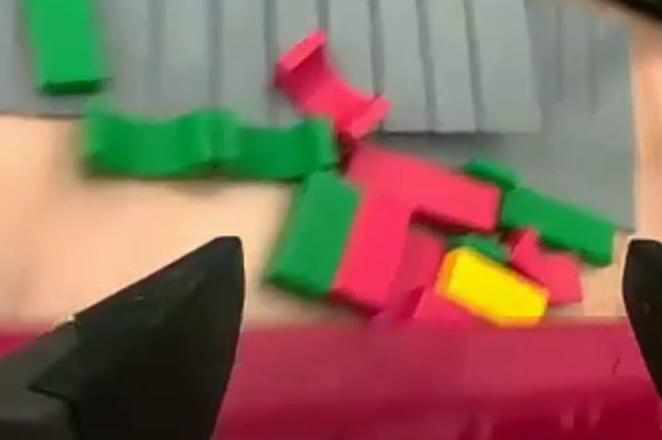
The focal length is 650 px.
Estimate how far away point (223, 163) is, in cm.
32.2
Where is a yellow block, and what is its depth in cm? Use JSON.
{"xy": [481, 285], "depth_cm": 35.2}
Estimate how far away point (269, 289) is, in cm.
33.5
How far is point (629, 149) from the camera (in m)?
0.49
